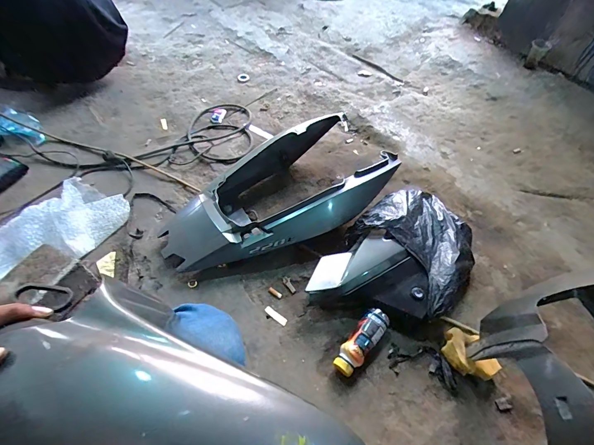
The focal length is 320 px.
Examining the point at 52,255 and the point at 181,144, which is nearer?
the point at 52,255

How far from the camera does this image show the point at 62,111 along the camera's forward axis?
1.107 metres

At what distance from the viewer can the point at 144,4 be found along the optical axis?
162.2 centimetres

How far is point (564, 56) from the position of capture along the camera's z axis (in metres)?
1.248

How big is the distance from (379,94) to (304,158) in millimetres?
486

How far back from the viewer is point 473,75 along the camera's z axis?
1310 mm

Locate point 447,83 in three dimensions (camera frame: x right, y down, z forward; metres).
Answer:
(0.617, -0.569, 1.305)

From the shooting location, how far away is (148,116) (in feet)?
3.632

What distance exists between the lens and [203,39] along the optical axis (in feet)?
5.043

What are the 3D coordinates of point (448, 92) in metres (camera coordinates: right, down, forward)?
(0.601, -0.516, 1.262)

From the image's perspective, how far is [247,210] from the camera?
875mm

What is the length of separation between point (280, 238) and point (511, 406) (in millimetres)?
575

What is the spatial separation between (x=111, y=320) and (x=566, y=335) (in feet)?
2.910

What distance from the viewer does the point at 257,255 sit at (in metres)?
0.750

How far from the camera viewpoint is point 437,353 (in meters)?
0.663

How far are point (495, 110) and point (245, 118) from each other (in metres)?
0.933

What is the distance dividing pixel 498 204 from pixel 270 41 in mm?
1154

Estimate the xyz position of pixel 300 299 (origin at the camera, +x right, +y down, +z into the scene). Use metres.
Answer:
(0.009, 0.179, 0.738)

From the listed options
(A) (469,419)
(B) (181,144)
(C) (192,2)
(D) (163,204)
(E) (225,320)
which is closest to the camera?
(E) (225,320)

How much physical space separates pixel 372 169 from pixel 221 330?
59.1cm

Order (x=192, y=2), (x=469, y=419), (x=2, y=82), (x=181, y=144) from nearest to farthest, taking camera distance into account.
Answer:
(x=469, y=419)
(x=181, y=144)
(x=2, y=82)
(x=192, y=2)

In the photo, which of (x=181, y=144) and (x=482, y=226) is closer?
(x=482, y=226)
